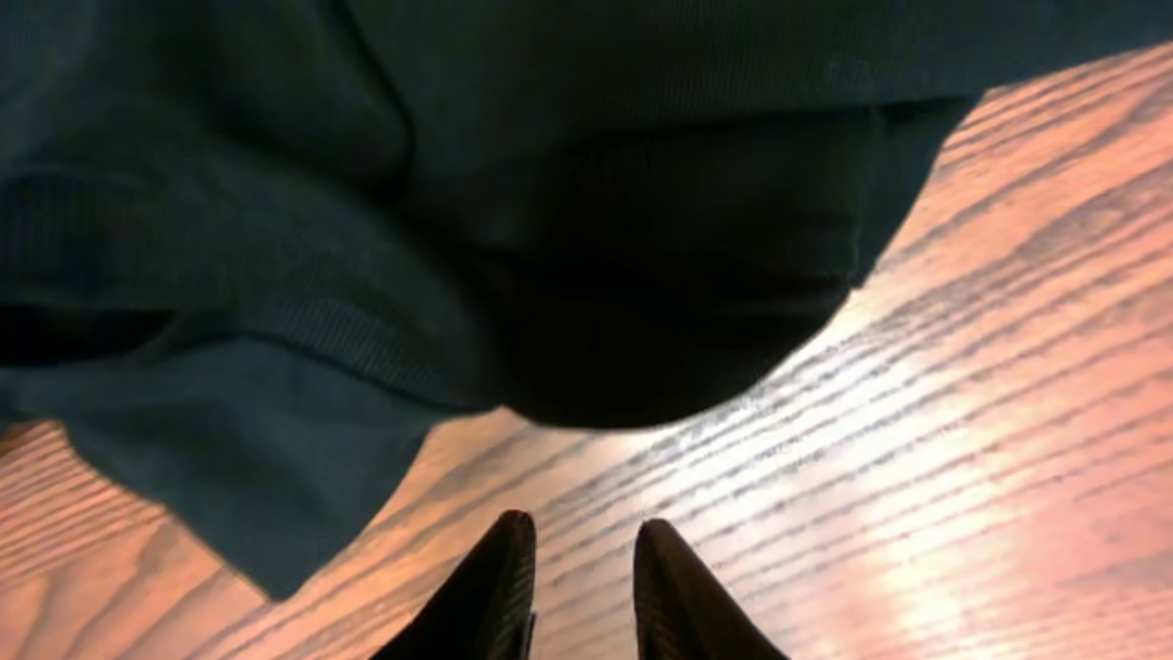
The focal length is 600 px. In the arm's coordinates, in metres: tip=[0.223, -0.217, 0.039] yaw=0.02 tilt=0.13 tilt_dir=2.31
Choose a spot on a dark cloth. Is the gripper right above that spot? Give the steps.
Dark cloth: at (385, 217)
Going straight down, the gripper lands at: (599, 429)
Gap right in the picture ~ -0.042 m
Gap up in the picture ~ 0.045 m
Picture right, in the arm's axes = (cos(yaw), sin(yaw)) = (cos(0.02), sin(0.02)) = (1.000, 0.020)
Picture up, in the arm's axes = (-sin(yaw), cos(yaw)) = (-0.020, 1.000)
Move = gap right * picture right + gap up * picture up = -0.042 * (1.000, 0.020) + 0.045 * (-0.020, 1.000) = (-0.043, 0.044) m
New position = tip + move = (0.223, -0.217) + (-0.043, 0.044) = (0.180, -0.173) m
Distance to move = sqrt((-0.043)**2 + 0.044**2) = 0.062 m
Lined up (within 0.02 m)? 0.062 >= 0.02, so no
